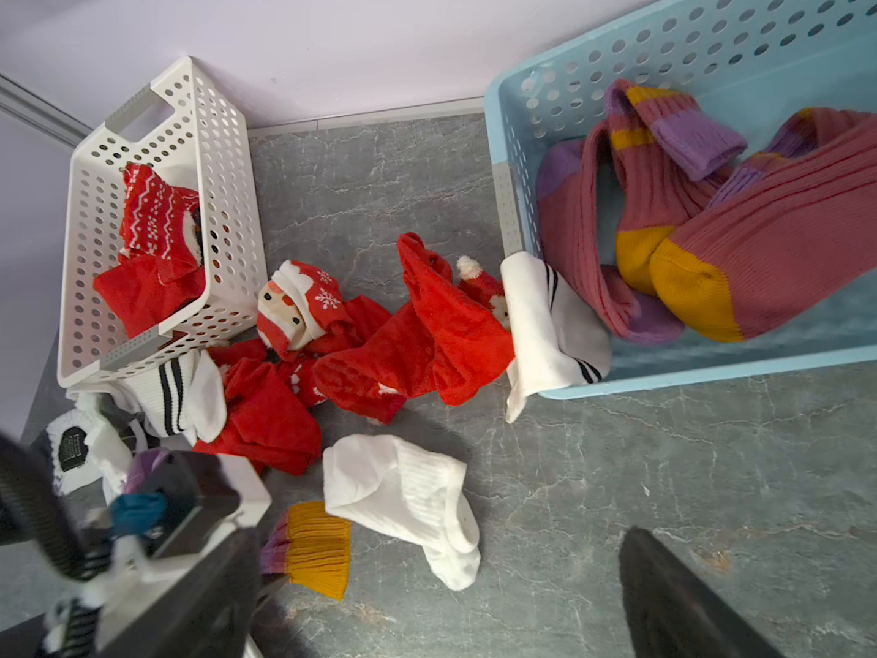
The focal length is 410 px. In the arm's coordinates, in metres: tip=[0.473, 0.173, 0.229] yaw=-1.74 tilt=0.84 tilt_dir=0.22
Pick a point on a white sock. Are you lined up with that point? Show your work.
White sock: pixel (389, 483)
Where the gripper would land, going straight down: (556, 492)
Offset right in the picture ≈ -0.111 m
Offset up in the picture ≈ 0.003 m
Picture right, in the arm's axes = (cos(yaw), sin(yaw)) = (cos(-1.74), sin(-1.74)) = (-0.168, -0.986)
Picture up, in the arm's axes = (-sin(yaw), cos(yaw)) = (0.986, -0.168)
Move = offset right · picture right + offset up · picture up = -0.111 · (-0.168, -0.986) + 0.003 · (0.986, -0.168) = (0.022, 0.109) m
New position = tip + move = (0.473, 0.173) + (0.022, 0.109) = (0.495, 0.282) m
Distance to move = √(0.022² + 0.109²) = 0.111 m
Lined up (within 0.02 m)? 0.111 ≥ 0.02, so no
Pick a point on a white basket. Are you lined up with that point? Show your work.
White basket: pixel (197, 146)
Where the gripper would land, going straight down: (556, 492)
Offset right in the picture ≈ -0.308 m
Offset up in the picture ≈ 0.288 m
Picture right, in the arm's axes = (cos(yaw), sin(yaw)) = (cos(-1.74), sin(-1.74)) = (-0.168, -0.986)
Picture up, in the arm's axes = (-sin(yaw), cos(yaw)) = (0.986, -0.168)
Move = offset right · picture right + offset up · picture up = -0.308 · (-0.168, -0.986) + 0.288 · (0.986, -0.168) = (0.336, 0.255) m
New position = tip + move = (0.473, 0.173) + (0.336, 0.255) = (0.809, 0.428) m
Distance to move = √(0.336² + 0.255²) = 0.422 m
Lined up (within 0.02 m)? 0.422 ≥ 0.02, so no
